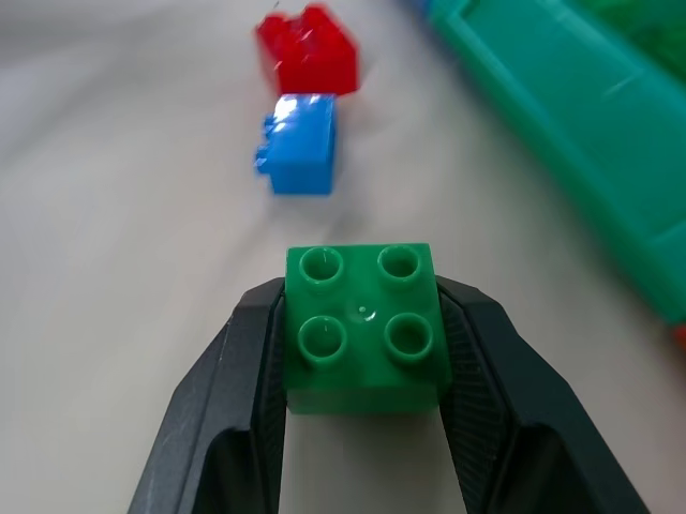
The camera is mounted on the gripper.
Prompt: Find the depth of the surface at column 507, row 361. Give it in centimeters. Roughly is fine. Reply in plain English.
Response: I'd say 6 centimeters.

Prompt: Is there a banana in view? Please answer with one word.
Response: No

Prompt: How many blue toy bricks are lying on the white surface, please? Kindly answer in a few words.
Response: One blue brick

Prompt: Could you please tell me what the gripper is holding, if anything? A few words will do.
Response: A green toy block

